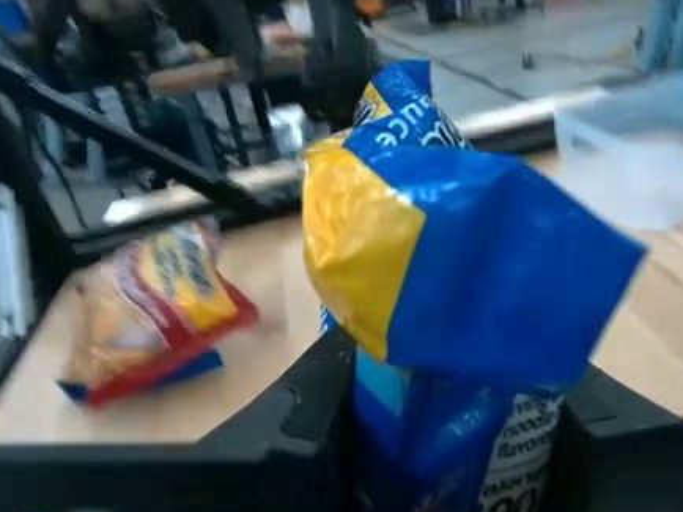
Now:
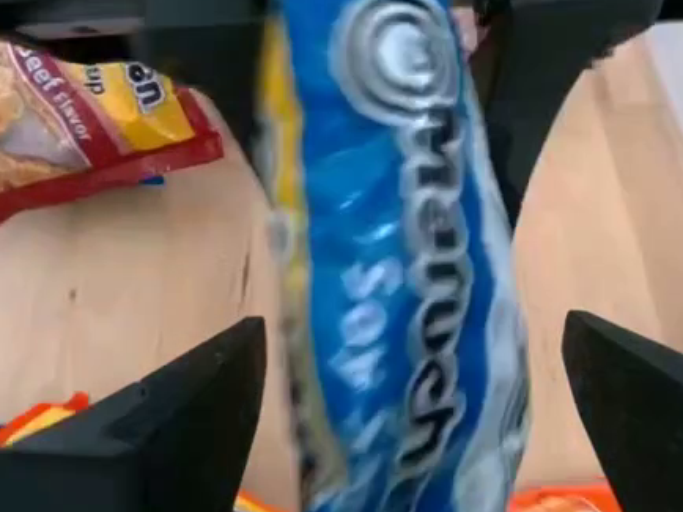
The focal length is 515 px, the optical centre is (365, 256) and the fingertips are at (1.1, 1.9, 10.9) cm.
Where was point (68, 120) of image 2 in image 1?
[154, 316]
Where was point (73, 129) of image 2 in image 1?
[157, 322]
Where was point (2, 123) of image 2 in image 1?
[111, 329]
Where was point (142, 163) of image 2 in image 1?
[205, 339]
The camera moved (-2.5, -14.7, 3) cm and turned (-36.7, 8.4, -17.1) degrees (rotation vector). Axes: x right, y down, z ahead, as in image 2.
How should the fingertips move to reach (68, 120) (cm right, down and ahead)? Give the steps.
Same point in image 1: (154, 316)
Lens distortion: small
Without the rotation = (154, 316) rotated by (36.7, -8.4, 17.1) degrees = (51, -155)
Shift in y = -155 - 120 = -275 px
Pixels from centre = -155 - 256 = -411 px
Depth = (focal length * move down - pixels from centre * move ahead) / shift = (515 * (-14.7) - (-411) * 3) / (-275) = (-7570.5 - (-1233)) / (-275) = -6337.5 / (-275) = 23.0 cm
Right of the camera ~ -13.4 cm
Down from the camera ~ -6.2 cm
From the fingertips = (right, down, depth) - fingertips = (-13.4, -6.2, 23.0) - (1.1, 1.9, 10.9) = (-14.5, -8.1, 12.1) cm
Between the fingers? no
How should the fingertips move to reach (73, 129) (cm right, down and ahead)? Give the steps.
Same point in image 1: (157, 322)
Lens distortion: small
Without the rotation = (157, 322) rotated by (36.7, -8.4, 17.1) degrees = (55, -144)
Shift in y = -144 - 129 = -273 px
Pixels from centre = -144 - 256 = -400 px
Depth = (focal length * move down - pixels from centre * move ahead) / shift = (515 * (-14.7) - (-400) * 3) / (-273) = (-7570.5 - (-1200)) / (-273) = -6370.5 / (-273) = 23.3 cm
Right of the camera ~ -13.4 cm
Down from the camera ~ -5.8 cm
From the fingertips = (right, down, depth) - fingertips = (-13.4, -5.8, 23.3) - (1.1, 1.9, 10.9) = (-14.5, -7.7, 12.4) cm
Between the fingers? no
